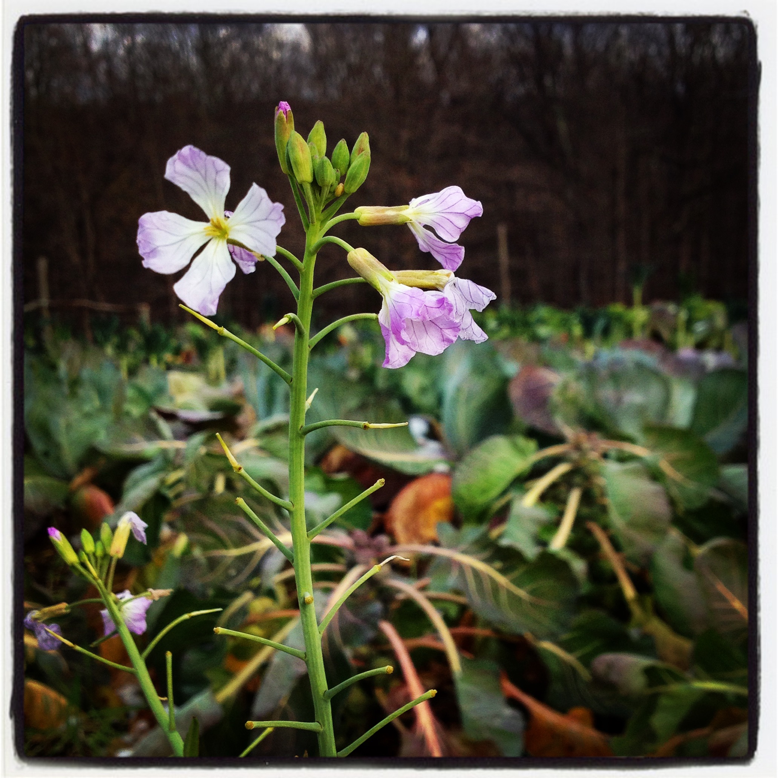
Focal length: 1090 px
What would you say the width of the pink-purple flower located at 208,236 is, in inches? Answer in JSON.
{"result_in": 0.9}
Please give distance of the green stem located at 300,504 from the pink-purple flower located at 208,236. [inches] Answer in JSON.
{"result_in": 1.8}
